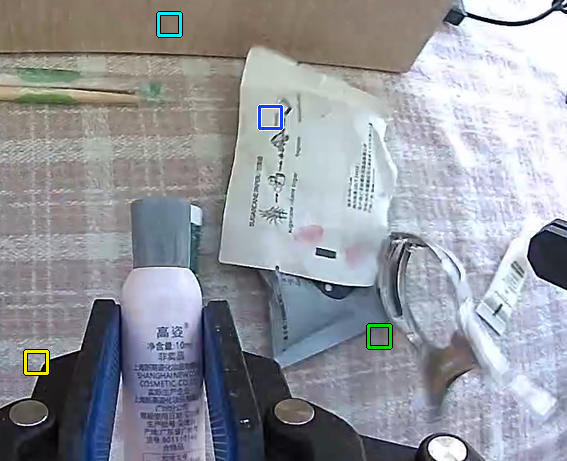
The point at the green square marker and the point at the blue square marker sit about 4.6 in from each other.
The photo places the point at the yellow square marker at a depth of 6.9 in.
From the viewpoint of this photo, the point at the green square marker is 9.3 in away.
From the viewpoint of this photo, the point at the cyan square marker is 8.1 in away.
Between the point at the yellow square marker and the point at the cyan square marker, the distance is 6.1 in.
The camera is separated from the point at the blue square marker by 9.2 in.
